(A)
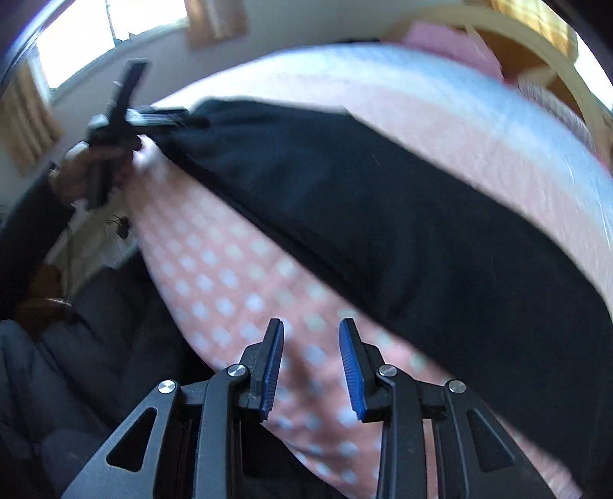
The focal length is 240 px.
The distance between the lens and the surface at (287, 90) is fourteen inches.
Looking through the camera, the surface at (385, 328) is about five inches away.
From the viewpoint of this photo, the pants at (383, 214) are six inches away.
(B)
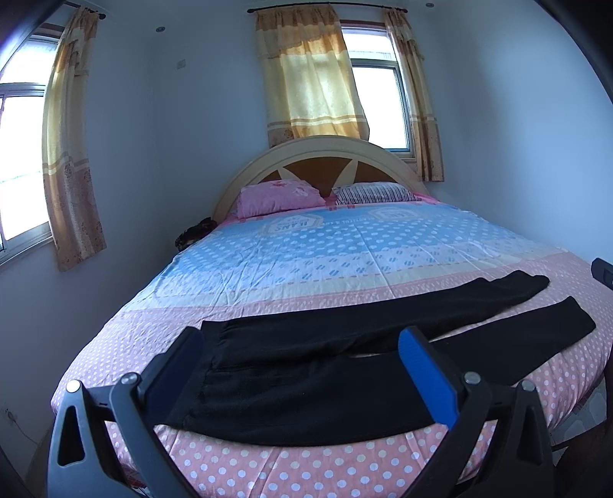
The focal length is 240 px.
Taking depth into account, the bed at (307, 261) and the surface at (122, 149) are sixty-eight inches apart.
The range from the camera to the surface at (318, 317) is eighteen inches.
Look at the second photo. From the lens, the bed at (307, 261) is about twenty-nine inches away.
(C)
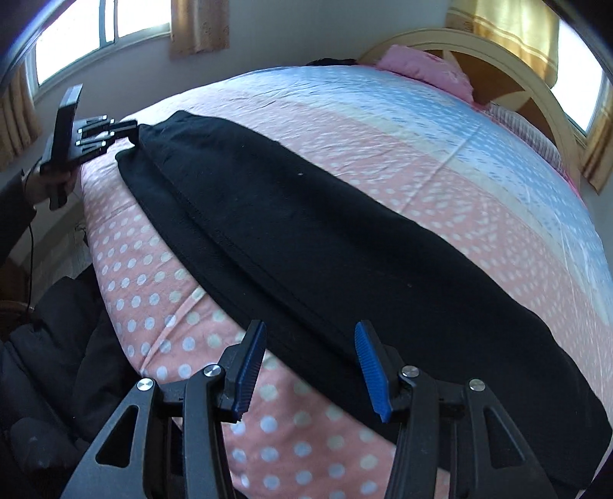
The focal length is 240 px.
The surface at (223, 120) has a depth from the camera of eleven inches.
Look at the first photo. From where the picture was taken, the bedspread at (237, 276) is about six inches away.
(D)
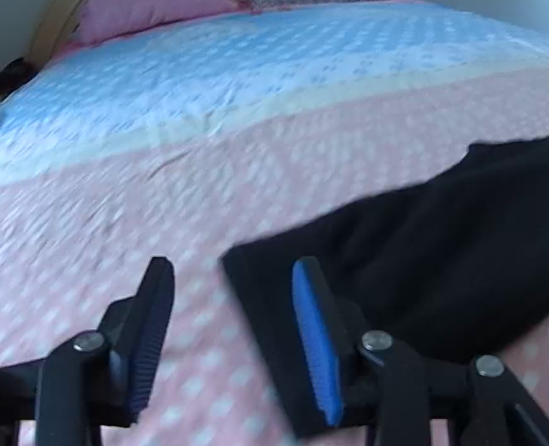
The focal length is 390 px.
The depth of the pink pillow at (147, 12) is forty-eight inches.
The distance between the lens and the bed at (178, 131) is eighteen inches.
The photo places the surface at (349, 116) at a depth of eighteen inches.
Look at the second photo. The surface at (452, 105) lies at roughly sixty-one inches from the camera.
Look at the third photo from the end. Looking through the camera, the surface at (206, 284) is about twenty-six inches away.
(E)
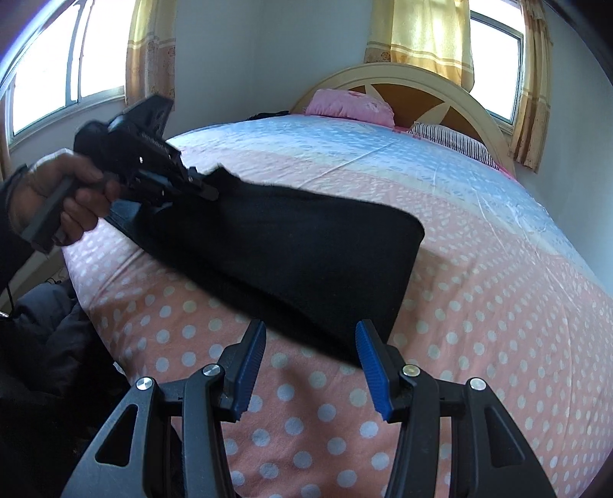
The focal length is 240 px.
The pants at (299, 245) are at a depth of seven inches.
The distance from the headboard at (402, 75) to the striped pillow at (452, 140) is twenty-seven inches.
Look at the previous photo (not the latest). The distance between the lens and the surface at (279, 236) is nine inches.
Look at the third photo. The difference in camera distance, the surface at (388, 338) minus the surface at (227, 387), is three inches.
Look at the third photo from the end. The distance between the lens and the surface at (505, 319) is six inches.
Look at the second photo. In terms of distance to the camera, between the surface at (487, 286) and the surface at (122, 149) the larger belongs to the surface at (122, 149).
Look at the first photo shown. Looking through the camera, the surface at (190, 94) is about seventeen inches away.
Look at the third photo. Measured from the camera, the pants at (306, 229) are seven inches away.
